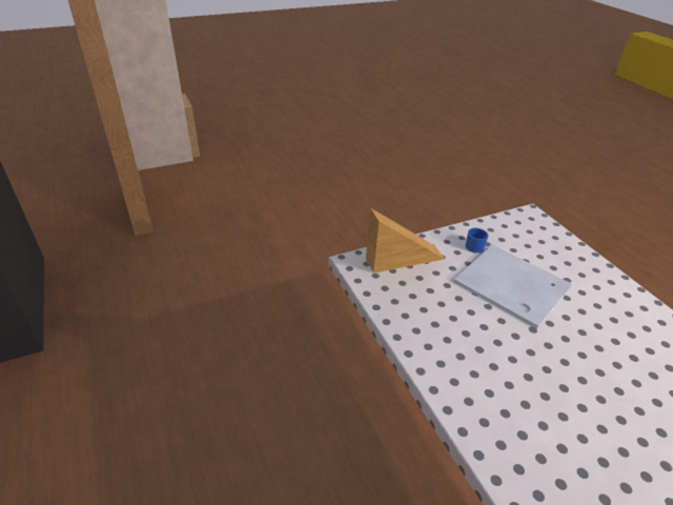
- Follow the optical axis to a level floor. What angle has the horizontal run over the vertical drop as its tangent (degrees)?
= 51
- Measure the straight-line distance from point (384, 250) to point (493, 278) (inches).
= 9
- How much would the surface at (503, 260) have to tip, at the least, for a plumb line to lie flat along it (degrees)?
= 90
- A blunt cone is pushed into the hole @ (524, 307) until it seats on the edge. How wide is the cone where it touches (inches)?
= 1
